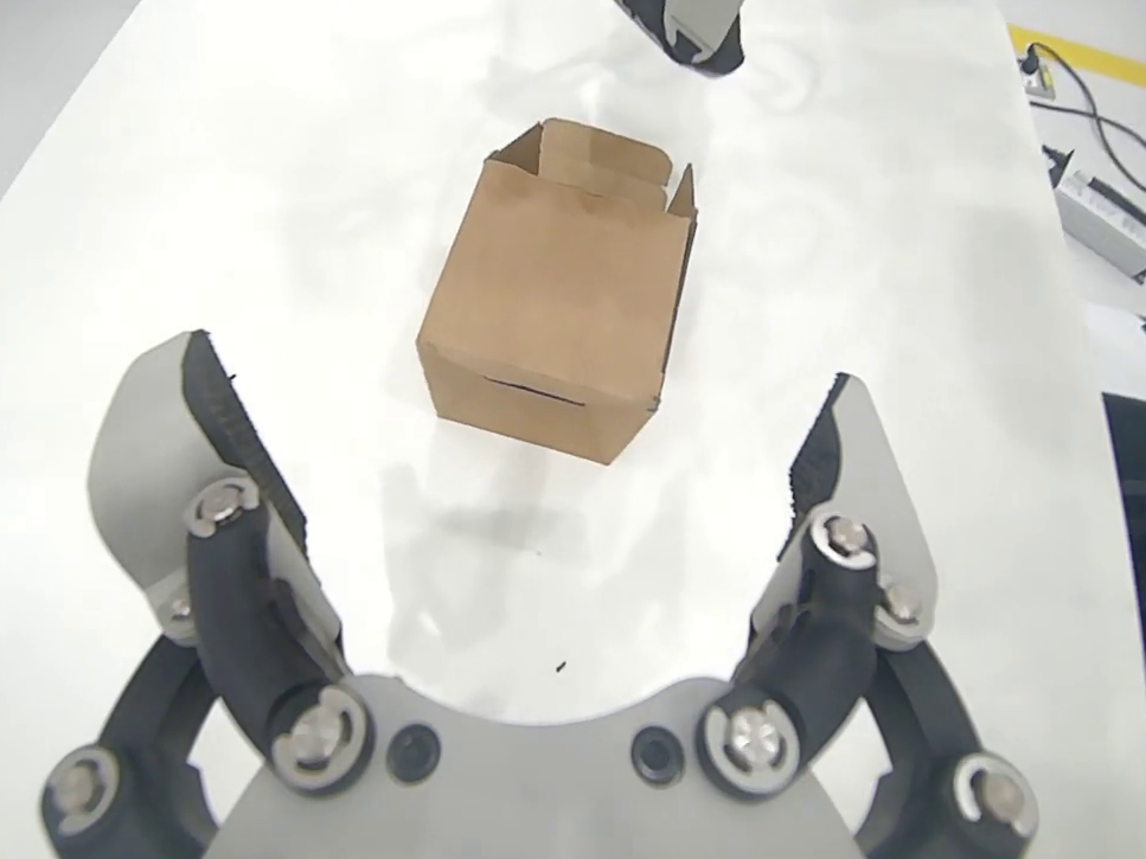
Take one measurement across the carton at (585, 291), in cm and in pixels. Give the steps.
Physical size ≈ 8.0 cm
Opposite edges: (449, 253), (676, 318)
Size in pixels = √((676 − 449)² + (318 − 253)²) = 236 px
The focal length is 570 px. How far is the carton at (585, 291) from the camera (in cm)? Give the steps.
Depth = focal length × physical size ÷ size in pixels = 570 × 8.0 ÷ 236 = 19.3 cm
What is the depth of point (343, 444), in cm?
24.5
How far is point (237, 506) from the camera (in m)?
0.082
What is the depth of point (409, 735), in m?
0.060
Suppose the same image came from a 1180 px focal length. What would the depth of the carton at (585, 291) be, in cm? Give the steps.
Depth = focal length × physical size ÷ size in pixels = 1180 × 8.0 ÷ 236 = 40.0 cm
